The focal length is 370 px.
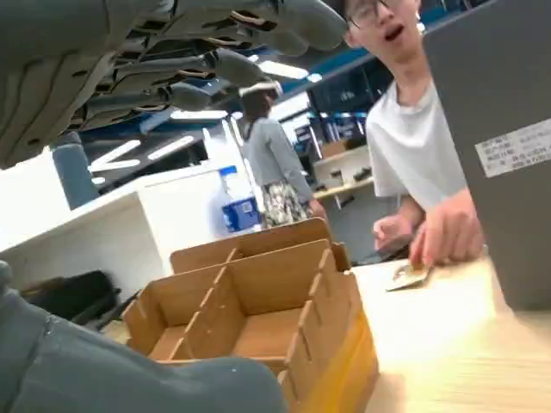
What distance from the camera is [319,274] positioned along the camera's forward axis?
25.1 cm

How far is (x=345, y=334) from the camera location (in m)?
0.264

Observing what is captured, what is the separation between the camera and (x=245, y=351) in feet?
0.983

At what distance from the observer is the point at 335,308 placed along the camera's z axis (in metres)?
0.257

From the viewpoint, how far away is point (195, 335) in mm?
281

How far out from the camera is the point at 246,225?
67.3 cm

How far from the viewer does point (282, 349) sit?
0.916ft

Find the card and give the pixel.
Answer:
(408,276)

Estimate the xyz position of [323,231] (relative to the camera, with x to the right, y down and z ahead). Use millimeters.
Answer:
(38, 21, 299)

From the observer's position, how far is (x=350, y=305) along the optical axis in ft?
0.926

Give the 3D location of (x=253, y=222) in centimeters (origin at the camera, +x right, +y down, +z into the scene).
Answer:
(-4.2, 3.0, 68.7)
